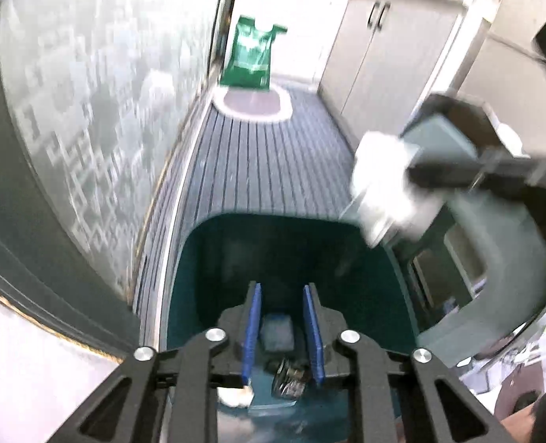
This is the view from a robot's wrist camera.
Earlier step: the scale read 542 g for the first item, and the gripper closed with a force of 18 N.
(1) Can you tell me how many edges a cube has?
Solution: 12 edges
(2) what is distance of the dark teal bin near (205, 266) to the camera
In cm, please. Leave out the unit.
Solution: 27
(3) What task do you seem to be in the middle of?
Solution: Putting items into a bin
(4) Answer this for the image: the spot at (303, 86) closer to the camera than the spot at (159, 311)? Reply YES or NO.
Solution: NO
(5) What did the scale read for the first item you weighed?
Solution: 542 g
(6) At what distance from the camera does the spot at (476, 144) appear, in cm? Leave out the unit.
Solution: 17
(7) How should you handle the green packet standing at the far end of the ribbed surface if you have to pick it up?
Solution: Grip it gently near its top edge so that it isn't crushed or torn.
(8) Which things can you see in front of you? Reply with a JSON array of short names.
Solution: ["dark teal bin", "green packet", "blurry white item", "ribbed grey surface", "pale cabinet doors", "patterned panel", "blue gripper fingers"]
